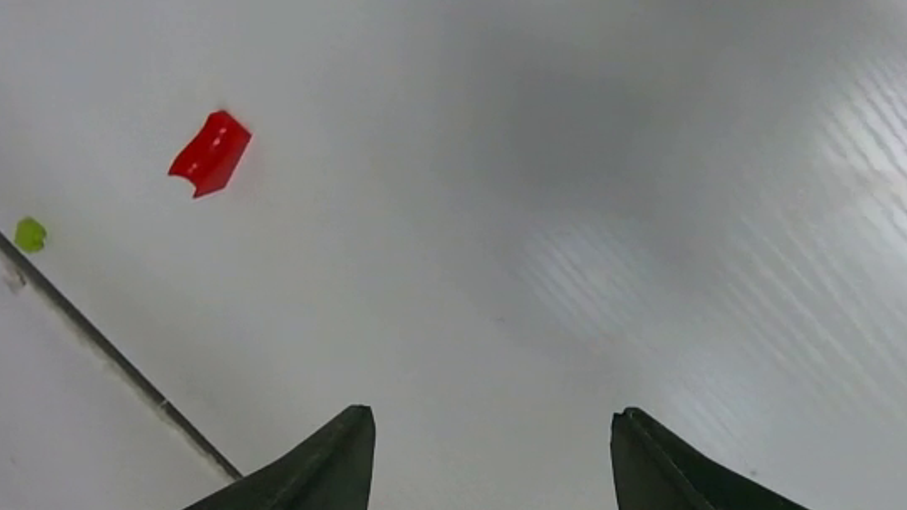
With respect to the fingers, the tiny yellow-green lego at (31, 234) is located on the left.
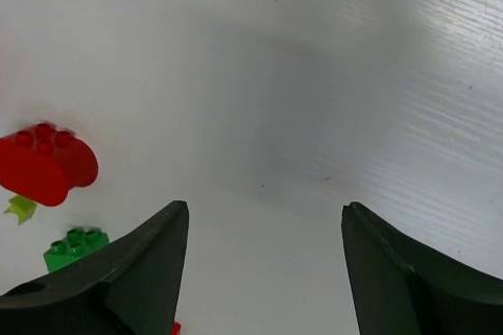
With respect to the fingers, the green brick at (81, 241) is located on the left.
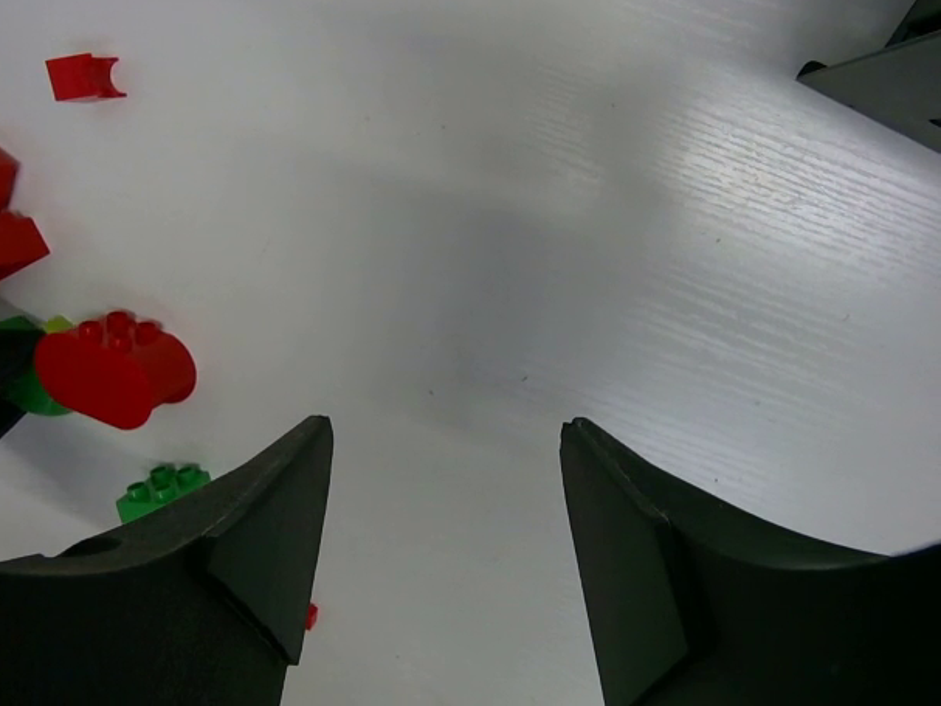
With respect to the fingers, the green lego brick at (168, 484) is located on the left.
